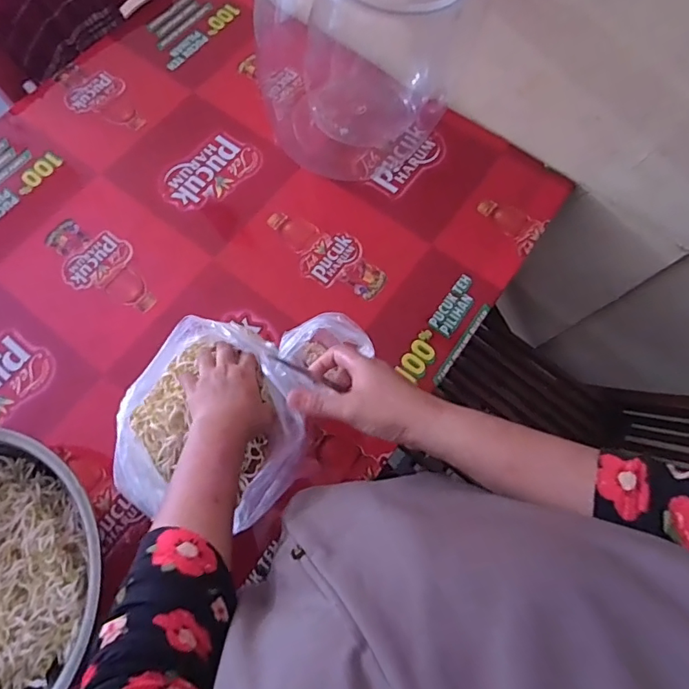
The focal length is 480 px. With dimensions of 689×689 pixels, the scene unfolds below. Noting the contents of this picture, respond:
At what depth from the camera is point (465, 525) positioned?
1.072 ft

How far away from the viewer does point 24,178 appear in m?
0.666

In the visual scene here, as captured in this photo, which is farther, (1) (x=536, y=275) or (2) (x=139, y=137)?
(1) (x=536, y=275)

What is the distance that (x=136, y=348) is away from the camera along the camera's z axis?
2.067 feet

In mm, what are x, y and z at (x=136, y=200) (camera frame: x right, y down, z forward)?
(-320, -224, 682)

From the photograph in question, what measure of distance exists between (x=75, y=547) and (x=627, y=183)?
87.2 centimetres

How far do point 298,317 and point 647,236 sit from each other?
0.559 metres

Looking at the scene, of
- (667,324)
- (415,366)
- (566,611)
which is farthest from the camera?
(667,324)

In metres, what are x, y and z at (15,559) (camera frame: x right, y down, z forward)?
(-0.366, 0.235, 0.518)

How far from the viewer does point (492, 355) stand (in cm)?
106.8

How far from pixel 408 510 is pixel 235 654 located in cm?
14.2

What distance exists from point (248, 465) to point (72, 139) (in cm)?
57.6

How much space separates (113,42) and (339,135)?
0.457 metres

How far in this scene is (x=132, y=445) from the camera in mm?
514

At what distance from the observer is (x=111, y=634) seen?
1.072 ft

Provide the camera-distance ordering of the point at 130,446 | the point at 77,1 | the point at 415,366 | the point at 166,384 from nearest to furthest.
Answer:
1. the point at 130,446
2. the point at 166,384
3. the point at 415,366
4. the point at 77,1

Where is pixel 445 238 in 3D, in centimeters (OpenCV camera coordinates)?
(14.4, -16.3, 72.6)

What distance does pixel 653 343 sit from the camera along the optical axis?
102.3 centimetres

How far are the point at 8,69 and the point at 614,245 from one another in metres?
1.052

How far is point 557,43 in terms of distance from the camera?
2.041 ft

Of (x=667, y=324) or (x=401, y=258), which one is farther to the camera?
(x=667, y=324)

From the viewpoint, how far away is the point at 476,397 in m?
1.048

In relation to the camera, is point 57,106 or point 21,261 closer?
point 21,261
